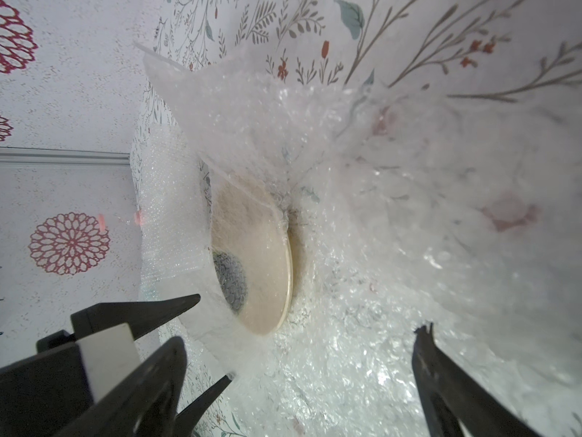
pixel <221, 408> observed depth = 0.40 metres
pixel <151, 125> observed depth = 0.54 metres
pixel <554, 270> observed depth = 0.09 metres
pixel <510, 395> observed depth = 0.11 metres
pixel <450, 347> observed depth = 0.13 metres
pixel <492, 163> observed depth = 0.10 metres
